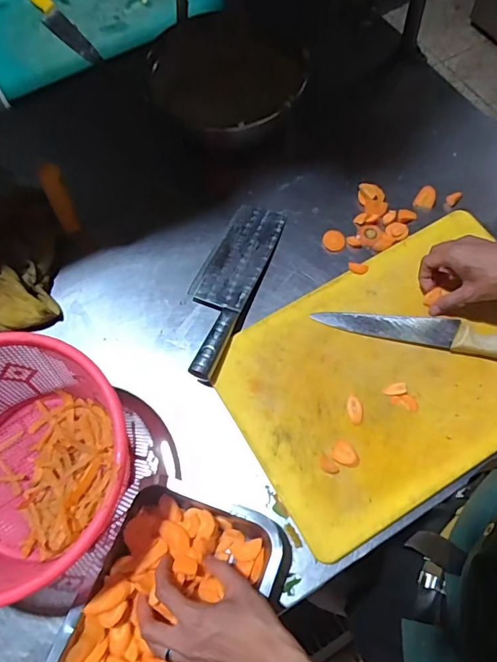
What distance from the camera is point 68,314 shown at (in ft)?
2.111

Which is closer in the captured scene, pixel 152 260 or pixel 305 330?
pixel 305 330

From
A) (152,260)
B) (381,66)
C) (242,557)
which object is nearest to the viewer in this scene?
(242,557)

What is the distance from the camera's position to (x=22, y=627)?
0.486m

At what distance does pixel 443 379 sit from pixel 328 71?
0.644 m

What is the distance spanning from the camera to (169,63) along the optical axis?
77.3cm

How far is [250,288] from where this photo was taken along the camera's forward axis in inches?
24.69

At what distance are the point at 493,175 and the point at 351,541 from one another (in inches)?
22.95

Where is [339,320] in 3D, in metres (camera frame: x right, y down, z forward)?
(0.122, -0.013, 0.597)

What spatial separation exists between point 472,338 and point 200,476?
0.381 metres

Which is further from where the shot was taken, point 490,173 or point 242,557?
point 490,173

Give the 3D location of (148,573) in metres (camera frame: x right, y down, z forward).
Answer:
(-0.107, 0.261, 0.472)

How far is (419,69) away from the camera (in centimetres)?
80.0

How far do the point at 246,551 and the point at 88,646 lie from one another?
0.612ft

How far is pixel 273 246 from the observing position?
0.667 m

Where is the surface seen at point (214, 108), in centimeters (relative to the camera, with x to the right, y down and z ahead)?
(-5.4, -36.7, 78.3)

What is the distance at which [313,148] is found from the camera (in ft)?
2.454

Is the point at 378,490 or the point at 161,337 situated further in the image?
the point at 161,337

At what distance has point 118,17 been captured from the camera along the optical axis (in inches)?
34.76

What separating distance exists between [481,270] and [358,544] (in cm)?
34.8

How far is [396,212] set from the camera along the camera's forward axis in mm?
666

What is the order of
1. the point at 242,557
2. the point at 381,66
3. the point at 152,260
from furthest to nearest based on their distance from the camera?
the point at 381,66, the point at 152,260, the point at 242,557

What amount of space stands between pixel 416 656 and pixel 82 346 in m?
0.521
